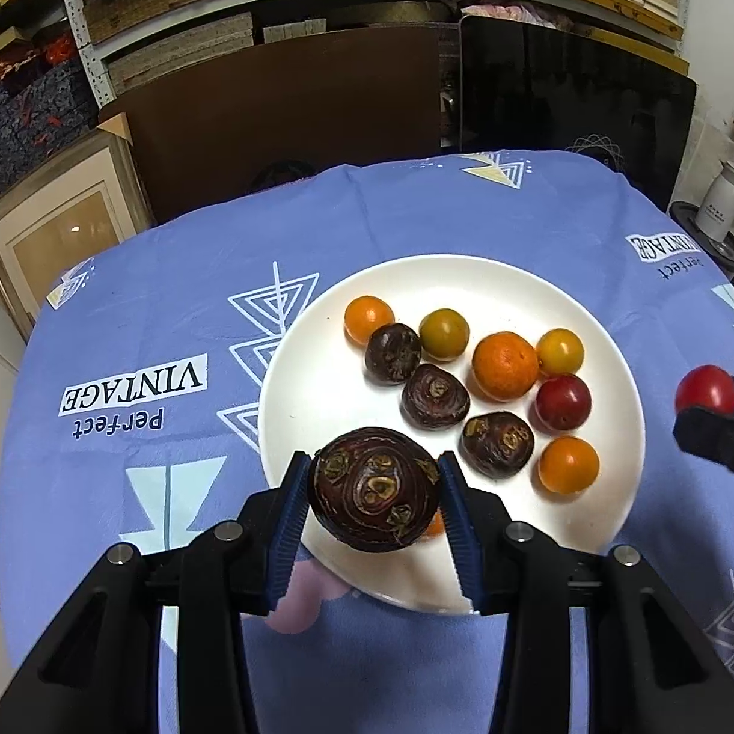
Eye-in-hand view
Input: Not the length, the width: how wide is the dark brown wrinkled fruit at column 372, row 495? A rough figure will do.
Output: 0.04 metres
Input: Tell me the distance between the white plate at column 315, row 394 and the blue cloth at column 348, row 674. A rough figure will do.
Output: 0.18 metres
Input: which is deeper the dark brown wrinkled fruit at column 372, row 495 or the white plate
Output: the white plate
